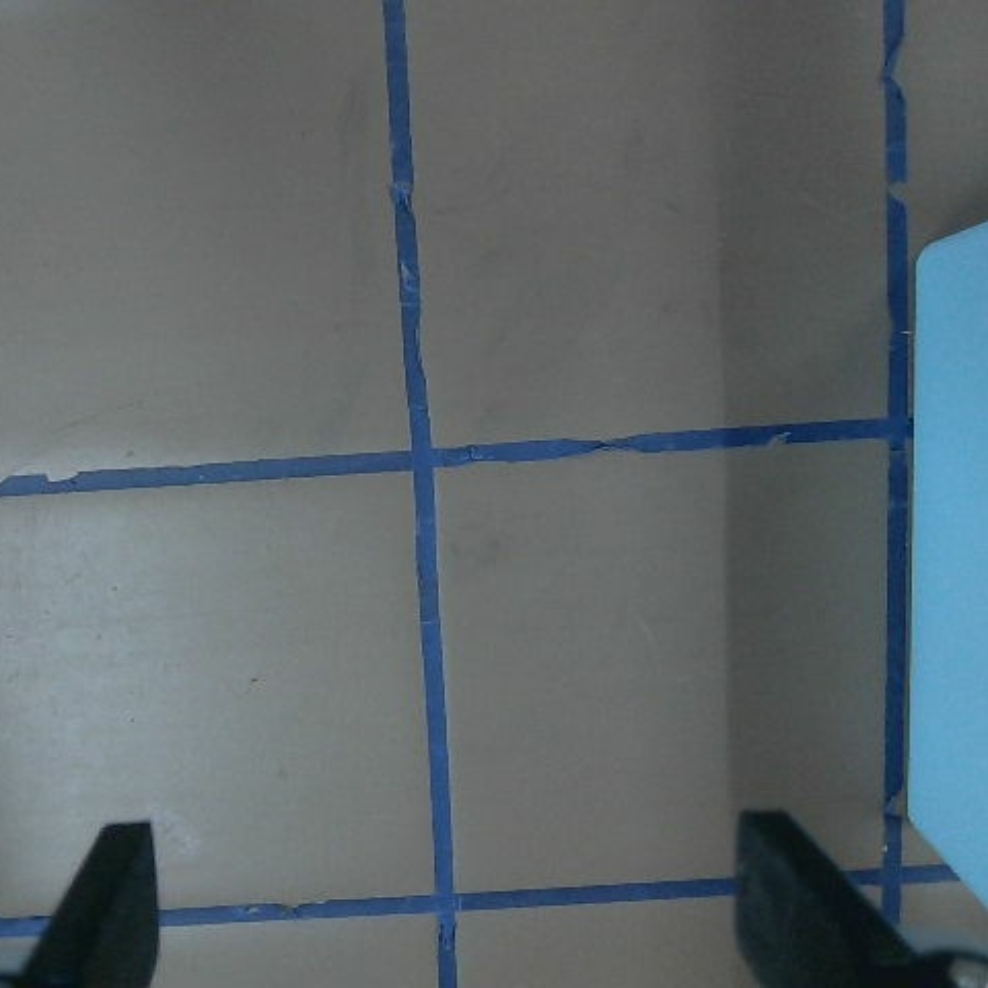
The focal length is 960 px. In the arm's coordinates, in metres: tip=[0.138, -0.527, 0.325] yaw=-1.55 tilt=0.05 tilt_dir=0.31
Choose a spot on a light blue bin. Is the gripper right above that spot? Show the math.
Light blue bin: pixel (970, 515)
Where the gripper would land: (403, 565)
Gap right in the picture ≈ 0.256 m
Gap up in the picture ≈ 0.025 m
Picture right, in the arm's axes = (cos(yaw), sin(yaw)) = (cos(-1.55), sin(-1.55)) = (0.021, -1.000)
Picture up, in the arm's axes = (-sin(yaw), cos(yaw)) = (1.000, 0.021)
Move = gap right * picture right + gap up * picture up = 0.256 * (0.021, -1.000) + 0.025 * (1.000, 0.021) = (0.030, -0.255) m
Target = tip + move = (0.138, -0.527) + (0.030, -0.255) = (0.168, -0.782) m
Distance to move = sqrt(0.030^2 + (-0.255)^2) = 0.257 m
Lined up (within 0.02 m)? 0.257 >= 0.02, so no
